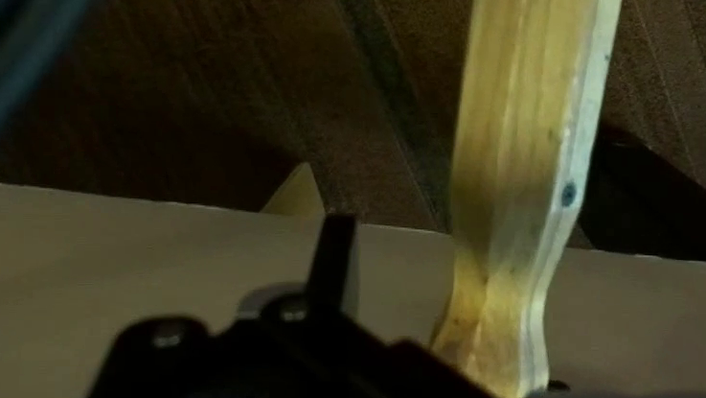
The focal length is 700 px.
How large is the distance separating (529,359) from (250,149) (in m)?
0.911

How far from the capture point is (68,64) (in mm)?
1044

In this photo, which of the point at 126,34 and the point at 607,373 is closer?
the point at 607,373

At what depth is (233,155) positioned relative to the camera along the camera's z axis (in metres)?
1.075

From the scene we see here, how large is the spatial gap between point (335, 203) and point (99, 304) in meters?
0.754

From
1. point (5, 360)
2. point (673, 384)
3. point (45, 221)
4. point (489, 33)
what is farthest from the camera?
point (45, 221)

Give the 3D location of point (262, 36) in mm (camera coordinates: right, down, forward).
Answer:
(-129, -235, 1017)

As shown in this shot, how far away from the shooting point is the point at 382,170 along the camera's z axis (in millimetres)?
1072

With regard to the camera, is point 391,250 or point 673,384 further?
point 391,250

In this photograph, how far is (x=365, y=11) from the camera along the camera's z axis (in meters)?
0.998

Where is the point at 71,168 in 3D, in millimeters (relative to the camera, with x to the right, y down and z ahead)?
(-420, -48, 1094)

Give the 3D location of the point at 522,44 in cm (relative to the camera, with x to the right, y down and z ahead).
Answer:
(3.9, -3.6, 15.9)

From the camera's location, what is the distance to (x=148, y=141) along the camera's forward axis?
107.5cm

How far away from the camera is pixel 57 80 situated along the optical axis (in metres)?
1.052

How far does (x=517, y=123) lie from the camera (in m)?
0.166

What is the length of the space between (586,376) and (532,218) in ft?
0.574

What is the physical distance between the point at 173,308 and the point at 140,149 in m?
0.779

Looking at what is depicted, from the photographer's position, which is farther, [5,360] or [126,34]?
[126,34]

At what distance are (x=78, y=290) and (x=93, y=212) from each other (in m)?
0.103

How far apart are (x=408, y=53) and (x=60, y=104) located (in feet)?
1.688

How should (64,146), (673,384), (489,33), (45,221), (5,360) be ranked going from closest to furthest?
(489,33) → (5,360) → (673,384) → (45,221) → (64,146)

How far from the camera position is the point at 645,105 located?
1020 mm

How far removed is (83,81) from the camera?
41.35 inches
